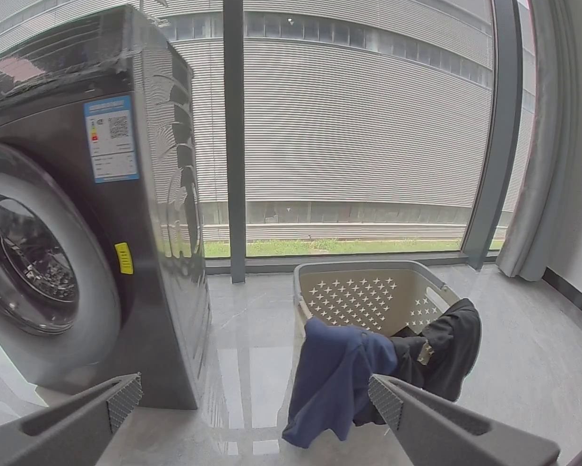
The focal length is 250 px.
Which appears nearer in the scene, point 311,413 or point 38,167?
point 38,167

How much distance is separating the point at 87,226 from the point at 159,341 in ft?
0.857

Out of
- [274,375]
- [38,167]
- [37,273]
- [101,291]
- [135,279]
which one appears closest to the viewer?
[38,167]

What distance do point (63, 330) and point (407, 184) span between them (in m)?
1.496

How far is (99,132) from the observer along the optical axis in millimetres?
245

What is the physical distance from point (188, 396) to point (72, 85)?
0.651 metres

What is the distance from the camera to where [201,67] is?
33.17 inches

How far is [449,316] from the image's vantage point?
44.1 centimetres

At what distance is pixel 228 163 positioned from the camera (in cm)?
89.7

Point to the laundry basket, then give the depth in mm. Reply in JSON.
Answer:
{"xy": [363, 292], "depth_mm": 669}

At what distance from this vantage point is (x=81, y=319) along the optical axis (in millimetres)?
325

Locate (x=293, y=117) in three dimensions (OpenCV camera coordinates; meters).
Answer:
(0.022, -0.502, 1.032)

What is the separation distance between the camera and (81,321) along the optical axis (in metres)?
0.326

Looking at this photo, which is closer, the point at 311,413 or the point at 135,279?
the point at 135,279

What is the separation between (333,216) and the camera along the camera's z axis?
1257 mm

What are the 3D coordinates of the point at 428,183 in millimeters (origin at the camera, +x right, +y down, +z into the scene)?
(761, -277, 1296)

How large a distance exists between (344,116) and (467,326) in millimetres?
963

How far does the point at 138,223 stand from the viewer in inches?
11.96
